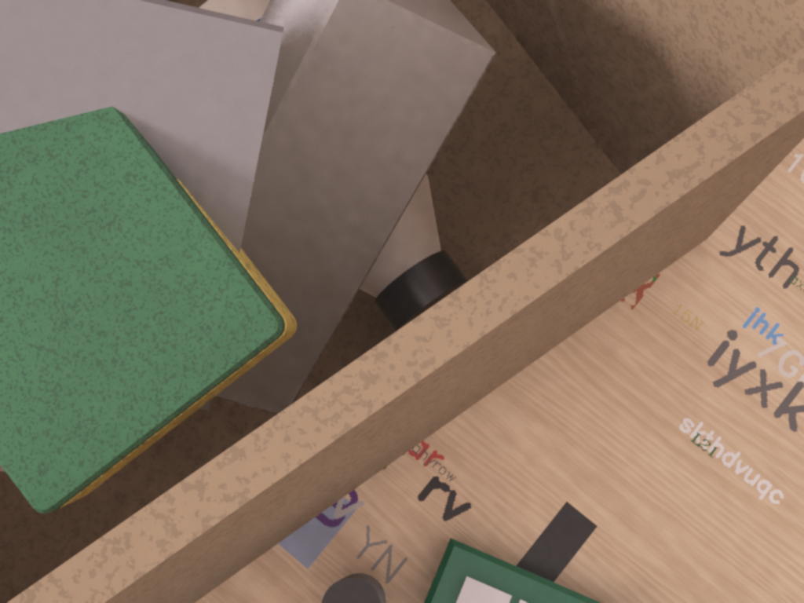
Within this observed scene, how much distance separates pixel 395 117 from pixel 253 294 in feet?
0.254

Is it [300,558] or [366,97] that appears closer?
[366,97]

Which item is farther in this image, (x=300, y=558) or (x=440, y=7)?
(x=300, y=558)

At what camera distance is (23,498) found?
1.375ft

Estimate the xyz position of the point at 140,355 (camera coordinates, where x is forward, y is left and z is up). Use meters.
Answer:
(0.275, 0.060, -0.012)

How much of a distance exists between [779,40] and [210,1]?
196mm

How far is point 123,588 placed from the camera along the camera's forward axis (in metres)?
0.250

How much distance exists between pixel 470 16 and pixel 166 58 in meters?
0.202

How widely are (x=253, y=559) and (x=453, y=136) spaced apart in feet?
0.546

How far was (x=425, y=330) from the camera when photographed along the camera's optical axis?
26.0 centimetres

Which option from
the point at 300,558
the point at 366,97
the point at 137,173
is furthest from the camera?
the point at 300,558

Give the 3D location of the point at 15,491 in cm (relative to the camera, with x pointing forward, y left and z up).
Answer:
(42.0, 13.4, -6.6)

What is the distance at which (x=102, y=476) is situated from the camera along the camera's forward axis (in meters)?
0.286

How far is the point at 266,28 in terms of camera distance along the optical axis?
0.895ft

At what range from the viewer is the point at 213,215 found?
0.943 feet

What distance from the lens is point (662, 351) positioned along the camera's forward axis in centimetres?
43.0

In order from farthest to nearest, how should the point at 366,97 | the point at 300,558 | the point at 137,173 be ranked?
the point at 300,558 > the point at 366,97 > the point at 137,173

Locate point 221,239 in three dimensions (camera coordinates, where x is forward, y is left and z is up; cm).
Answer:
(27.7, 4.1, 1.4)

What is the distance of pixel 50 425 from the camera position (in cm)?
27.6

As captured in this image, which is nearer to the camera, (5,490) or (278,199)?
(278,199)

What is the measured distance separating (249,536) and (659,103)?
177 mm

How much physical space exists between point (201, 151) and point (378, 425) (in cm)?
7.6

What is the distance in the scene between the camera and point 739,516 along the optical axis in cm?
41.8
